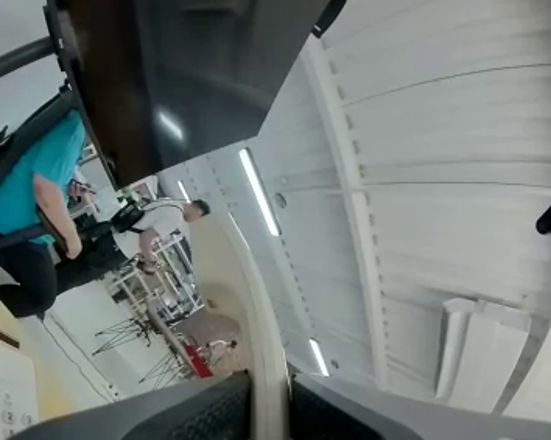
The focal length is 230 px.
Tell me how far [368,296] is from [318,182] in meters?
1.424

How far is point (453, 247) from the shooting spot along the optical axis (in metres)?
1.740

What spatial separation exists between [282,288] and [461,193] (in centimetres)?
354.2

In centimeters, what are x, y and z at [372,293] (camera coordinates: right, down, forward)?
(111.8, 80.6, 247.4)

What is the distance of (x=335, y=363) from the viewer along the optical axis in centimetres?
380.8

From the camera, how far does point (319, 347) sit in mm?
3702

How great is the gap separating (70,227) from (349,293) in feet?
10.144

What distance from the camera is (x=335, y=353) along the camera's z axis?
3.980 m

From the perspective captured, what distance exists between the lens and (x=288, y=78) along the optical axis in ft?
7.760

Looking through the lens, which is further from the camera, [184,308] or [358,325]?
[184,308]

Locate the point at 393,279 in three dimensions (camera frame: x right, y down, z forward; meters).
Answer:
(1.298, 0.616, 2.371)

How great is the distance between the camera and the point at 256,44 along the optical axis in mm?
633

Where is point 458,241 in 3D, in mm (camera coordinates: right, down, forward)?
(1531, 130, 1695)

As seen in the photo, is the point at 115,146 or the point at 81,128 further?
the point at 81,128

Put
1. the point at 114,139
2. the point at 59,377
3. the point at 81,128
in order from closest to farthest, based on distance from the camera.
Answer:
the point at 114,139 < the point at 81,128 < the point at 59,377

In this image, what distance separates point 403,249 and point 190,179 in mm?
4643

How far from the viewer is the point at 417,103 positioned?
157.1 centimetres

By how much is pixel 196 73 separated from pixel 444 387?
10.473ft

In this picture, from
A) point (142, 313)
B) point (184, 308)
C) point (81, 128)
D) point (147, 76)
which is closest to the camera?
point (147, 76)

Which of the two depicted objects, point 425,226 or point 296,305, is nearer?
point 425,226

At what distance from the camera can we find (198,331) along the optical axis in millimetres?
4927

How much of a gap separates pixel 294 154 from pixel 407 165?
1.325 m

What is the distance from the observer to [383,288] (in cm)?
251.8
